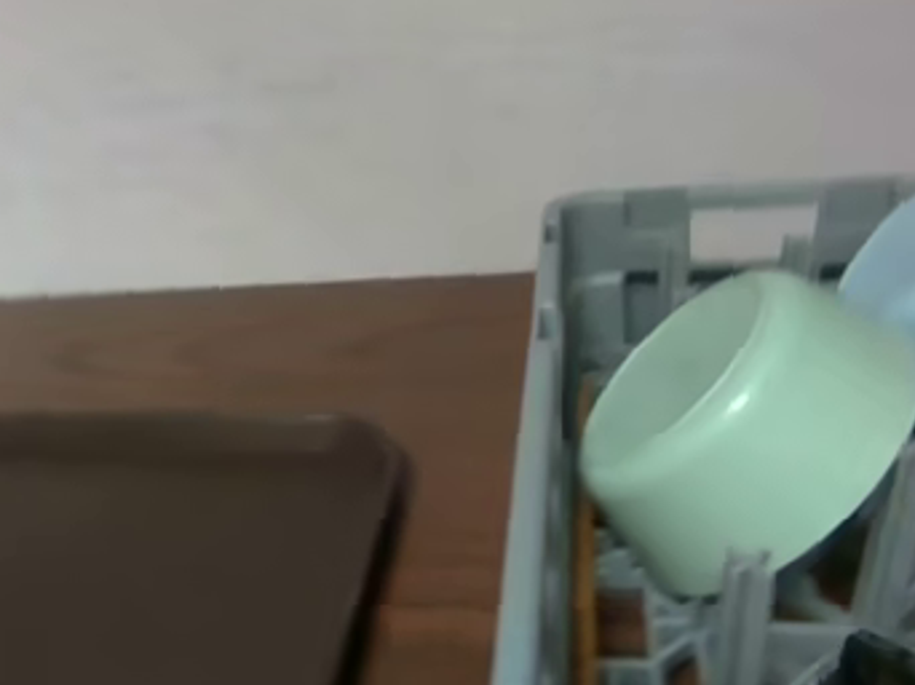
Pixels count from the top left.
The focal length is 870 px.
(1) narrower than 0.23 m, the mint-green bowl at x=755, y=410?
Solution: yep
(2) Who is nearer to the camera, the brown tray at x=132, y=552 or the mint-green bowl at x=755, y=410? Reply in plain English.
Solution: The mint-green bowl, by the look of it.
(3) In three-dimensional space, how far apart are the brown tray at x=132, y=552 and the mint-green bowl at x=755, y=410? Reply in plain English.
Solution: It comes to 0.270 m.
